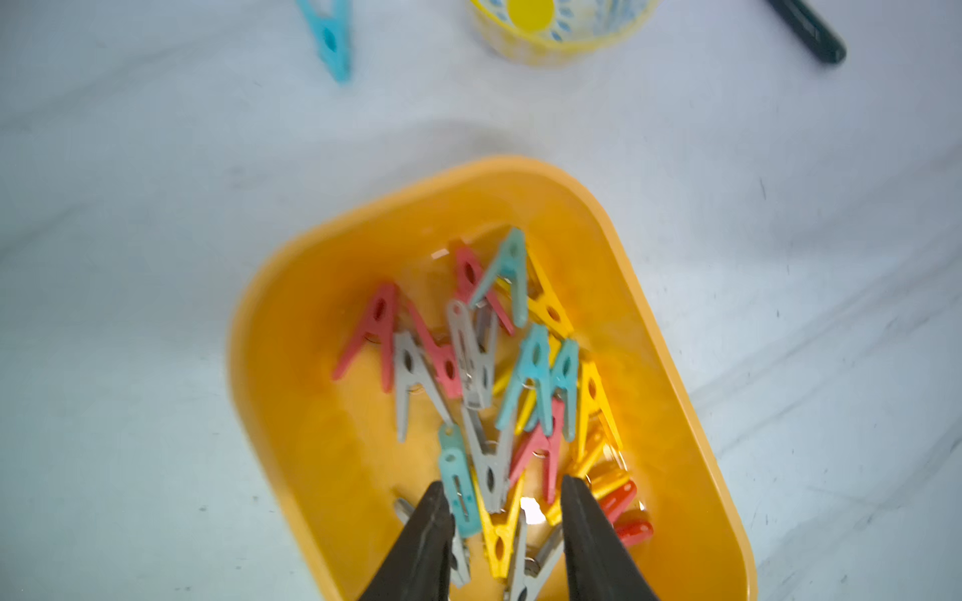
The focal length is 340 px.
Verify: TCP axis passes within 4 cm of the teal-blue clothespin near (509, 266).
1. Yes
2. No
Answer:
1.
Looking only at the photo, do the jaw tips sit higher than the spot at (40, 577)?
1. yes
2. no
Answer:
1.
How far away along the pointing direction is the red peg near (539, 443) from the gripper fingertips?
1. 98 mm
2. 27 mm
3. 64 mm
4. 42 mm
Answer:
3.
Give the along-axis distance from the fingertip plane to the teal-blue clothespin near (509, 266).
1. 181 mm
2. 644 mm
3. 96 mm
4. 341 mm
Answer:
3.
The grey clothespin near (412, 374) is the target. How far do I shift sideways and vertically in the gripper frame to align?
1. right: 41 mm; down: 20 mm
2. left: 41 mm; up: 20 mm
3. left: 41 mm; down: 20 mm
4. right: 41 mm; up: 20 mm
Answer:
3.
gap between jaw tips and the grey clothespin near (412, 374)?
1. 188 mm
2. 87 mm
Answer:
2.
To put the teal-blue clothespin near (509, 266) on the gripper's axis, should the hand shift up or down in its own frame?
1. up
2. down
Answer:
1.
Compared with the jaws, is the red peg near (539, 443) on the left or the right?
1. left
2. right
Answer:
2.
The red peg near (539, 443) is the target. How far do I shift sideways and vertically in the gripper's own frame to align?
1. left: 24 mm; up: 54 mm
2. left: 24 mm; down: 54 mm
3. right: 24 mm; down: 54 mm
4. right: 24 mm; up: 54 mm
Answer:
3.
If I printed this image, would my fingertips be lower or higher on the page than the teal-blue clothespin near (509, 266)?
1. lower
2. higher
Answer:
1.
